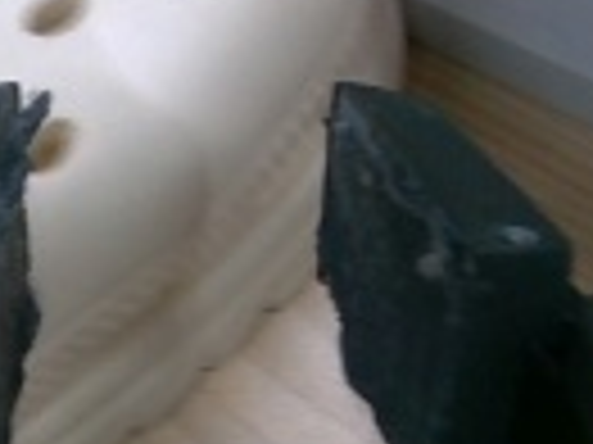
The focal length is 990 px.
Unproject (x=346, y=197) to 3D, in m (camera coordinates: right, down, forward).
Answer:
(0.004, -0.003, 0.097)

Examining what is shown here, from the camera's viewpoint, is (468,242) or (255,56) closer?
(468,242)

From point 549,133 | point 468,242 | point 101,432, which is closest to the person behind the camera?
point 468,242

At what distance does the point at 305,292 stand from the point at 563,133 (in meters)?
0.057

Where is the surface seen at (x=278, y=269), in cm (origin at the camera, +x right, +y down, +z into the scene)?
(-0.4, 0.8, 16.7)

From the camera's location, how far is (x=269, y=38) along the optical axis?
5.32 inches

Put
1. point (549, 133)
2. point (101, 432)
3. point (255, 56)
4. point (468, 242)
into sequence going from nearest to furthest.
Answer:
point (468, 242) → point (255, 56) → point (101, 432) → point (549, 133)

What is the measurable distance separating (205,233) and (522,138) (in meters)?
0.077

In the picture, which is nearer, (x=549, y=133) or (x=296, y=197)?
(x=296, y=197)

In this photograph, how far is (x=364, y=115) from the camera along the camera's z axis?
0.313 feet

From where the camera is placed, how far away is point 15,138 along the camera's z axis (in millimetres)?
86

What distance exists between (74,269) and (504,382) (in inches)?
2.10

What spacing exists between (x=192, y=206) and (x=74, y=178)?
27 millimetres

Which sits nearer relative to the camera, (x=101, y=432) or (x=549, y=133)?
(x=101, y=432)

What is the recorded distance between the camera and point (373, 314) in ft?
0.305

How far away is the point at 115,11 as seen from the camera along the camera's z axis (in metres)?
0.130

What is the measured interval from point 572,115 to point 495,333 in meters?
0.123

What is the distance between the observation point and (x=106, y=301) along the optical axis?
0.430 ft

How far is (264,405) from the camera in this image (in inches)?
6.75

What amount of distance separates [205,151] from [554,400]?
64 millimetres

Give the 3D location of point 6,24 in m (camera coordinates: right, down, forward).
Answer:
(-0.039, -0.027, 0.128)

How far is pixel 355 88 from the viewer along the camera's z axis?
3.95 inches

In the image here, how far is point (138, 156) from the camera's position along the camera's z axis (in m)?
0.123
